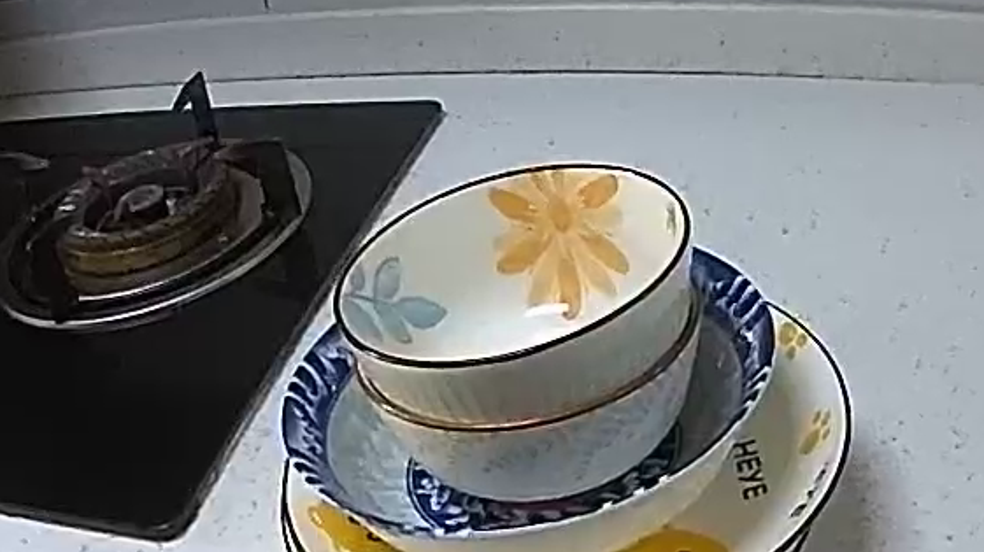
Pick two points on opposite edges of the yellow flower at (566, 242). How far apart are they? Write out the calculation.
Actual size ≈ 4.1 cm
Opposite edges: (497, 250), (611, 238)
Size in the image = sqrt((611 - 497)^2 + (250 - 238)^2) = 115 px
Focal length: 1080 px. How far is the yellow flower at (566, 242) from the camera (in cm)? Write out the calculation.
Depth = focal length * actual size / size in the image = 1080 * 4.1 / 115 = 38.5 cm
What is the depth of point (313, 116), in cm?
70.3
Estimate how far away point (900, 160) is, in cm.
61.1
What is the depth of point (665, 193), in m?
0.346
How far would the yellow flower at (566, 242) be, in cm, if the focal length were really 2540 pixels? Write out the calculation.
Depth = focal length * actual size / size in the image = 2540 * 4.1 / 115 = 90.6 cm
